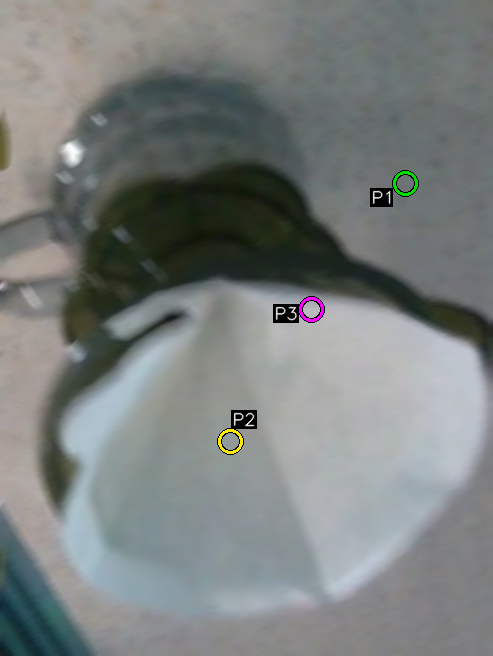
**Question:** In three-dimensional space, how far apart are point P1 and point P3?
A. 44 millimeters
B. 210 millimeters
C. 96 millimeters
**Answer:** B

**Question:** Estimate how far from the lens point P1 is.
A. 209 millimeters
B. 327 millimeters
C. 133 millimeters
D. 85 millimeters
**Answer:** B

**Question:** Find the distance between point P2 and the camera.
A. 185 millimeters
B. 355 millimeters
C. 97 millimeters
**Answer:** A

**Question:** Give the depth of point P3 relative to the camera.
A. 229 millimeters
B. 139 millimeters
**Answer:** B

